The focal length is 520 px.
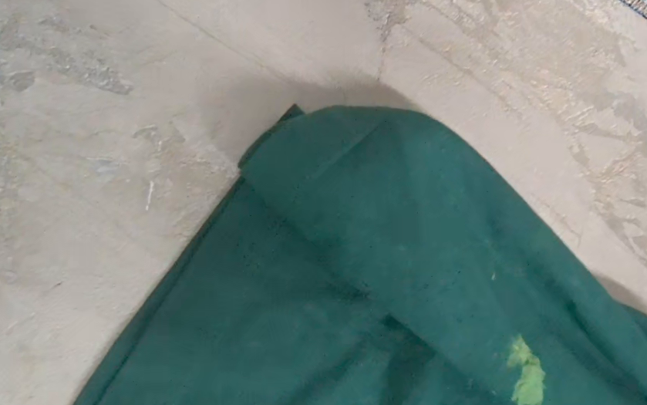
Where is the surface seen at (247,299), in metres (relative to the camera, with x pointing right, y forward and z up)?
(-0.031, 0.209, -0.038)

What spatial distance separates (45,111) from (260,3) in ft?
0.363

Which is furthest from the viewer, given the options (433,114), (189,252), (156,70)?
(433,114)

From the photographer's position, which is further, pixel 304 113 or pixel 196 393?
pixel 304 113

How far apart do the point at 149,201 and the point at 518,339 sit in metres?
0.166

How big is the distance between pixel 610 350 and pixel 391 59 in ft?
0.570

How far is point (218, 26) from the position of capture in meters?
0.252

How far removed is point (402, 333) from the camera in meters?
0.225

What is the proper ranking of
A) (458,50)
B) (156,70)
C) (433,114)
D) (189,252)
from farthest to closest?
1. (458,50)
2. (433,114)
3. (156,70)
4. (189,252)

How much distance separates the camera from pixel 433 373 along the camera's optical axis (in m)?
0.224

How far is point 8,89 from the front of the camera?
0.693 feet

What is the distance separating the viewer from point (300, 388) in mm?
205

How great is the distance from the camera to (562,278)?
9.13 inches

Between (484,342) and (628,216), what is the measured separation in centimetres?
14.8

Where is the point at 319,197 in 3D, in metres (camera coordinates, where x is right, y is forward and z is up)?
(-0.002, 0.213, 0.001)

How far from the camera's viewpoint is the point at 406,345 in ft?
0.735

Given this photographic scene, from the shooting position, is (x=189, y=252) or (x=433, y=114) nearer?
(x=189, y=252)

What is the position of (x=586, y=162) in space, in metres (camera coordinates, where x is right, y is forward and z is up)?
(0.155, 0.303, 0.021)

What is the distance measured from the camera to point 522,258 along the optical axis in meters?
0.230

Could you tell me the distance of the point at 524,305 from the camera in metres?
0.227

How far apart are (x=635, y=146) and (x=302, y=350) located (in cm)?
25.0

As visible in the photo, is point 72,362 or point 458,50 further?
point 458,50

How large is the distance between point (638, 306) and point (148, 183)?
26.2 cm
